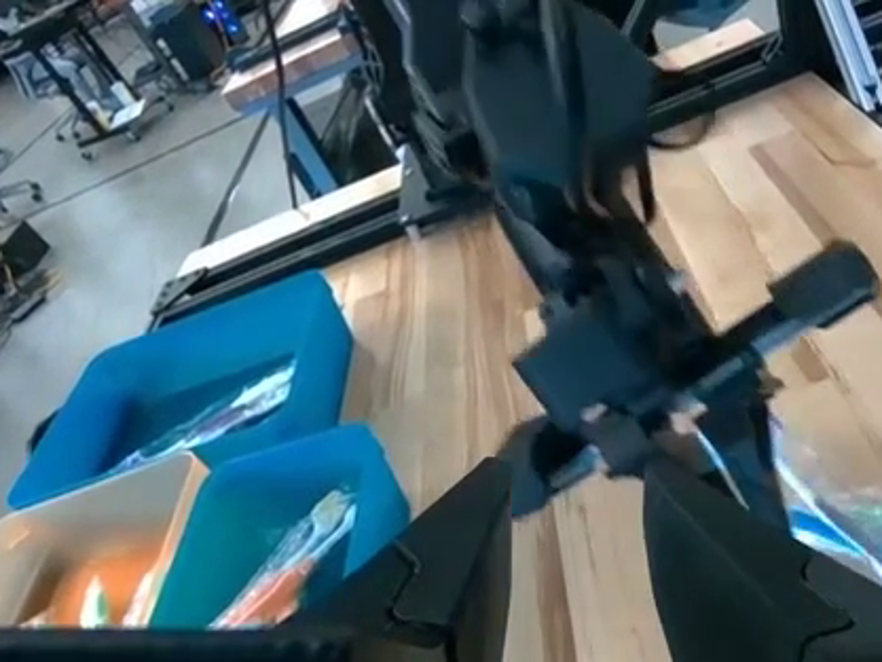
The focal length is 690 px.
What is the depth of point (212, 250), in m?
0.885
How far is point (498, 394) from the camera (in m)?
0.496
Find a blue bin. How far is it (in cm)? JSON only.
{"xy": [153, 381], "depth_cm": 66.0}
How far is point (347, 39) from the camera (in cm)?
155.5
